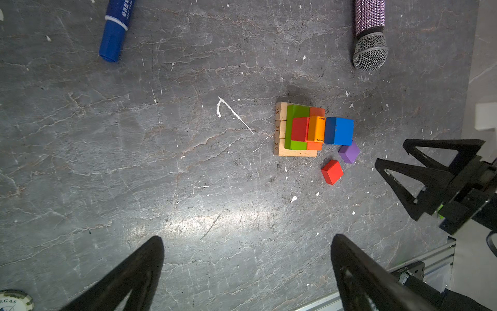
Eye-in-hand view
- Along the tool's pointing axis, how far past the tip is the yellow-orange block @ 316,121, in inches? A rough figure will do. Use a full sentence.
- For the fingertips to be even with the yellow-orange block @ 316,121, the arm must advance 5 in.
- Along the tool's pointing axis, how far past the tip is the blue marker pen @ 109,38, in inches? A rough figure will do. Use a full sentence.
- For the fingertips to be even with the blue marker pen @ 109,38, the arm must advance 5 in.
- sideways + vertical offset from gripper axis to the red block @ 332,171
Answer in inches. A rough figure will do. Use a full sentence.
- The sideways and vertical offset from the gripper's axis to the red block @ 332,171 is 6 in to the right and 3 in down.
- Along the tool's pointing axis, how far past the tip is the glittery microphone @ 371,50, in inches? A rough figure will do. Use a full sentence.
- For the fingertips to be even with the glittery microphone @ 371,50, the arm must advance 10 in.
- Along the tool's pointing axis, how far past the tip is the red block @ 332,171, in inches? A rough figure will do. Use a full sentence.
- For the fingertips to be even with the red block @ 332,171, the arm must advance 8 in.
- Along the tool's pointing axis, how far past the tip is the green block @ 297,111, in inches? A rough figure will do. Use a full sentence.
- For the fingertips to be even with the green block @ 297,111, the arm must advance 7 in.
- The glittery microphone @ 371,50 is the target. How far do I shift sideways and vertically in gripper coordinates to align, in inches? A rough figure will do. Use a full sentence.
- The sideways and vertical offset from the gripper's axis to the glittery microphone @ 371,50 is 8 in to the right and 4 in up.
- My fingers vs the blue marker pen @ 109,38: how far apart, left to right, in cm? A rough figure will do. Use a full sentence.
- The side offset from the fingertips to the blue marker pen @ 109,38 works out to 13 cm to the left.
